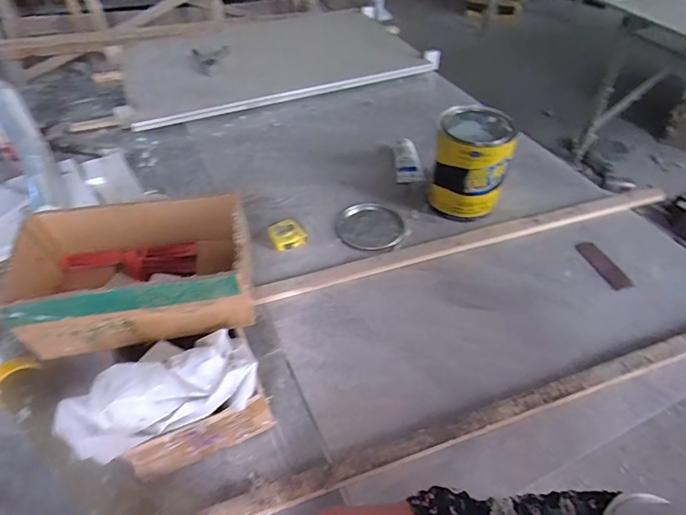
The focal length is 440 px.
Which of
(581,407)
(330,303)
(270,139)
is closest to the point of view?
(581,407)

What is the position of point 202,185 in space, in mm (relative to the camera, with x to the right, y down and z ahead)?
(-301, -154, 939)

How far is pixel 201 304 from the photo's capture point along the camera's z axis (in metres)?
0.499

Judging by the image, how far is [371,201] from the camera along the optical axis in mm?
904

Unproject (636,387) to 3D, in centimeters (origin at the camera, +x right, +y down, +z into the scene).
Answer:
(42.1, 18.6, 63.0)

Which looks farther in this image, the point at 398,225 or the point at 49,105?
the point at 49,105

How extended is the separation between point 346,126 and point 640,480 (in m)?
1.375

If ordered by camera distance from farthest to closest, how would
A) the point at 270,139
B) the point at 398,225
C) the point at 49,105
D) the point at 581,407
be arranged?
the point at 49,105, the point at 270,139, the point at 398,225, the point at 581,407

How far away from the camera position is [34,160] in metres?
0.810

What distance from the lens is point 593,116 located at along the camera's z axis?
222.0 cm

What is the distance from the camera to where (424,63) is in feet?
4.171

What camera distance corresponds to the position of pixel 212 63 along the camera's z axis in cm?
122.4

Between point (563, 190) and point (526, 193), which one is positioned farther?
point (563, 190)

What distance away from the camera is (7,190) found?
807 mm

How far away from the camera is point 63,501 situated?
52.6cm

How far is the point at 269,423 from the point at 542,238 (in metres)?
0.570

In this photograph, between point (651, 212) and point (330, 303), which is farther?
point (651, 212)

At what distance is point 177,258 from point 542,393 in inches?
20.96

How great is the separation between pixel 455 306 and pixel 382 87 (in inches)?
29.61

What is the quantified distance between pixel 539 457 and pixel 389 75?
1.064 metres

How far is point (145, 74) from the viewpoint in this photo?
47.94 inches

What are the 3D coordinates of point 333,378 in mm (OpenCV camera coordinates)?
(-15, 177, 640)

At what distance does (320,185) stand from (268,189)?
11.1cm
